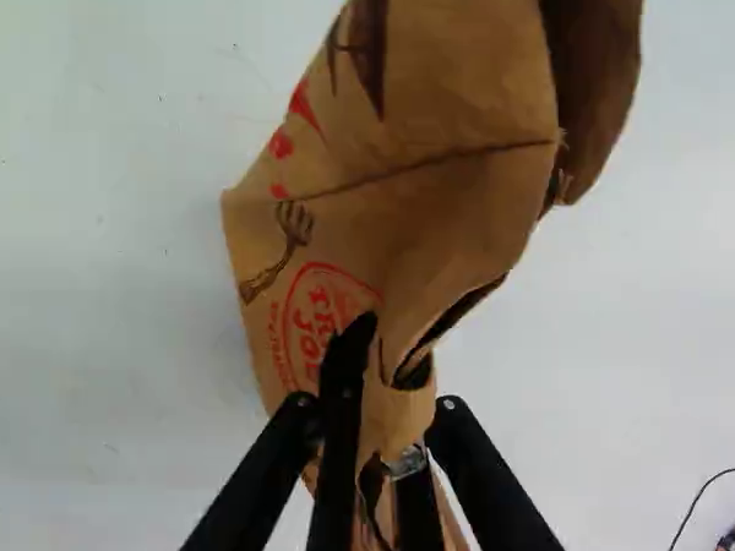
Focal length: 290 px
Q: Distance from camera to the point at column 701, row 118: does it exceed 0.4 m?
A: yep
Q: which is nearer, the point at column 184, row 412 or the point at column 90, row 140
A: the point at column 90, row 140
Q: How much further from the lens than the point at column 52, row 64 is the point at column 697, row 421?
A: 0.688 m
Q: Estimate depth: the point at column 143, row 29.
A: 0.277 m
Q: What distance is the point at column 249, row 146 from the camera at?
A: 0.327 m
Q: distance the point at column 52, row 64 and the point at column 90, row 140
A: 0.068 m
